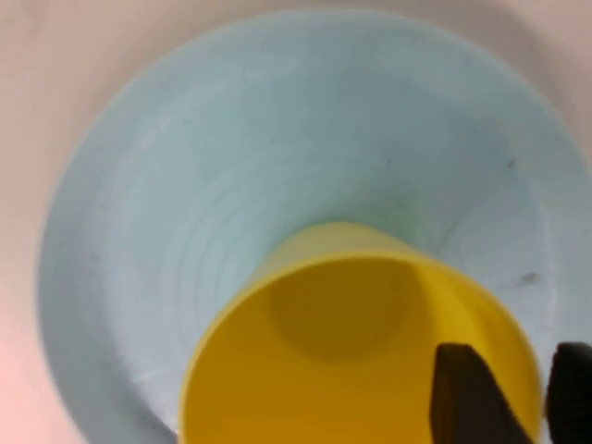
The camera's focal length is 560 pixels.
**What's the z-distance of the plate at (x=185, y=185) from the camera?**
20.5 centimeters

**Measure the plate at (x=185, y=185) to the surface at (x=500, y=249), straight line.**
11.8 centimeters

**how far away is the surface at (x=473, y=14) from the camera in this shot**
19.4 centimeters

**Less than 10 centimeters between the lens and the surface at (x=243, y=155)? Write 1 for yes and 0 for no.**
0

